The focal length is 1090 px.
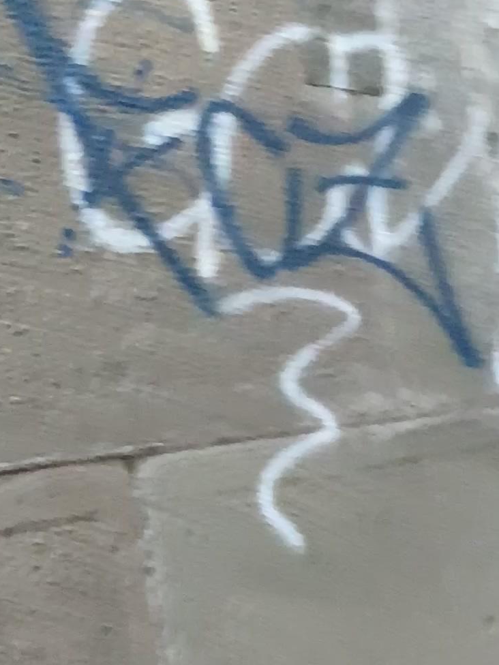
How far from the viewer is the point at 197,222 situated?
1.44m

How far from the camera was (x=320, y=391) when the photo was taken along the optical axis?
5.07ft

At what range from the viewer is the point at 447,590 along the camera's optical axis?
1.68 meters

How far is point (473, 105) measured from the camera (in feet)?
6.27

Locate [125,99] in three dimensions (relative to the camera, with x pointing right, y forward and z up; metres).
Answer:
(-0.16, 1.39, 0.29)

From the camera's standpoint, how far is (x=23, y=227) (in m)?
1.25

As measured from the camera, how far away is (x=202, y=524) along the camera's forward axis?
1362 millimetres

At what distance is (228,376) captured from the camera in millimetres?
1424

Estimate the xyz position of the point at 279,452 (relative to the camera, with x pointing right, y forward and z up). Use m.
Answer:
(0.04, 1.47, -0.16)

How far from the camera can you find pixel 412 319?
1.74m

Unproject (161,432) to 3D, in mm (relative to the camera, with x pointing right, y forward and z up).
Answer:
(-110, 1357, -125)

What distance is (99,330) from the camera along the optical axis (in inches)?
51.1

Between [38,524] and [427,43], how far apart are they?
3.79 ft
